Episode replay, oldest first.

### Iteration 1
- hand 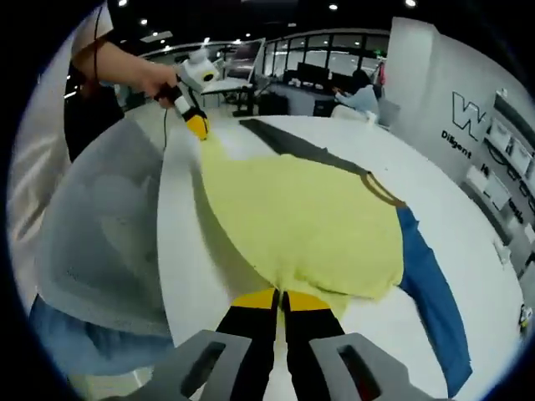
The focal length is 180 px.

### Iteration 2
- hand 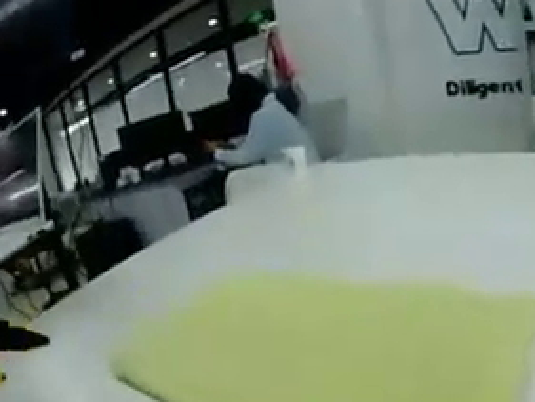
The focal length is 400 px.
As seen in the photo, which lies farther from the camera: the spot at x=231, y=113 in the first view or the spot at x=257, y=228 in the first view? The spot at x=231, y=113 in the first view.
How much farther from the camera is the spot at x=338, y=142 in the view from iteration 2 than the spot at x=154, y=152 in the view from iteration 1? 81.1 inches.
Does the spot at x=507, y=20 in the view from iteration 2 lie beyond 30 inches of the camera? Yes.
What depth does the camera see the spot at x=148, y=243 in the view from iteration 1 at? 8.2 inches.
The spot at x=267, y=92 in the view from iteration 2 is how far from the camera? 94.0 inches.
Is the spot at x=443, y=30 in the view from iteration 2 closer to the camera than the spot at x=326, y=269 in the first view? No.
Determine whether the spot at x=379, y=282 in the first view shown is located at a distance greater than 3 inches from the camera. Yes.
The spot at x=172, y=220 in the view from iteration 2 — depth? 97.0 inches.
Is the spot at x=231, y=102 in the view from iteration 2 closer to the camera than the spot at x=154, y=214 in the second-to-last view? No.
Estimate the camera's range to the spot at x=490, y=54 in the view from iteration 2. 87.7 inches.
